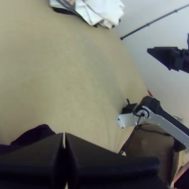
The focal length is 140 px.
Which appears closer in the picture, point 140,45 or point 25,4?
point 25,4

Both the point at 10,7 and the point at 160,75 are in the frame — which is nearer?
the point at 10,7

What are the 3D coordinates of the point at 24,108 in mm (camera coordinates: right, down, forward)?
(-155, 32, 278)

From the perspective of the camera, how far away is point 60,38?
1.268 ft

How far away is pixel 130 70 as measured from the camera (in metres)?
0.621

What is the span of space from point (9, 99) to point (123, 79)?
1.425ft

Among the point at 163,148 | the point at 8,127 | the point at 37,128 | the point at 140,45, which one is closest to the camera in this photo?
the point at 8,127

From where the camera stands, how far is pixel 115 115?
0.483 meters

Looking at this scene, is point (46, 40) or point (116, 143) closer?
point (46, 40)

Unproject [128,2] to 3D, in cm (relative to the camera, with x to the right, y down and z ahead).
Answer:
(36.0, -83.0, 103.9)

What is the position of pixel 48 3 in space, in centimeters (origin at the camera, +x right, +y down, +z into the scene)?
(-14.0, -32.0, 38.6)

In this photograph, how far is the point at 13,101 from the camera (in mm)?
263

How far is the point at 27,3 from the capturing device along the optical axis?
33.2 centimetres

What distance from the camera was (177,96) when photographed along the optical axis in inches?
49.44

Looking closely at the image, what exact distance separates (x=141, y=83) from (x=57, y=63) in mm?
463

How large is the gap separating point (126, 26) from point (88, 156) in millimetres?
1353

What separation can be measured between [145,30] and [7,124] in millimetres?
1265

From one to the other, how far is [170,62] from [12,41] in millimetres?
389

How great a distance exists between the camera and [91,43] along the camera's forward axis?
18.70 inches

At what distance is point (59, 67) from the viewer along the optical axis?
1.192 ft

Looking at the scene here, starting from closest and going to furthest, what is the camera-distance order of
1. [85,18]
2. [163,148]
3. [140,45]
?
[85,18] < [163,148] < [140,45]

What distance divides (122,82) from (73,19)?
0.309 metres

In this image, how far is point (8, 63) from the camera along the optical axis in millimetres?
269
